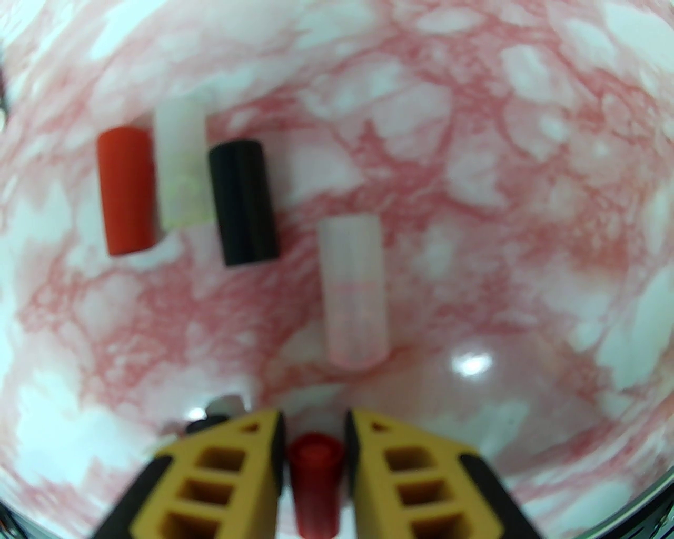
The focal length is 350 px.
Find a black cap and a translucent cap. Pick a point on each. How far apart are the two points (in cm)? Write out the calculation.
Black cap: pixel (242, 202), depth ~ 8.3 cm
Translucent cap: pixel (353, 289), depth ~ 8.3 cm
Offset in the image plane ~ 3.4 cm
Depth offset = 8.3 - 8.3 = 0.0 cm
Straight-line distance = sqrt(offset in the image plane**2 + depth offset**2) = sqrt(3.4**2 + 0.0**2) = 3.4 cm
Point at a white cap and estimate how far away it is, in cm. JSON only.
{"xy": [182, 163], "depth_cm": 8.9}
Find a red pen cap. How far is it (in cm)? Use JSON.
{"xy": [316, 473], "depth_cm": 8.3}
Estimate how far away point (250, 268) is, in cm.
9.6
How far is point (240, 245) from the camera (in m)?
0.084
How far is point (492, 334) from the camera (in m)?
0.087
